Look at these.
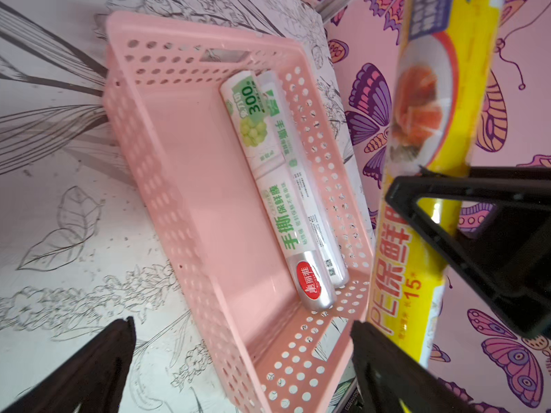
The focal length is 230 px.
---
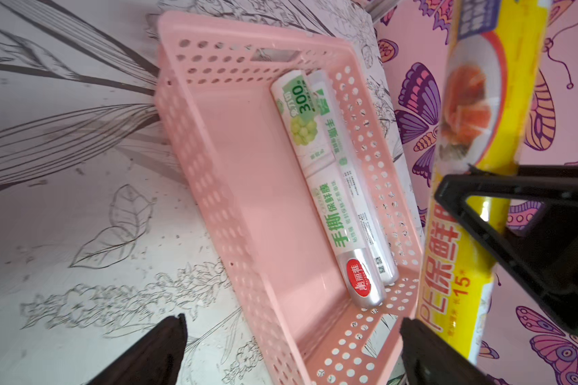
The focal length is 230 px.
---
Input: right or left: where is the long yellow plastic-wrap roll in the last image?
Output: right
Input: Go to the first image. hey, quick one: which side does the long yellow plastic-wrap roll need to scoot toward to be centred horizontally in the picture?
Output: left
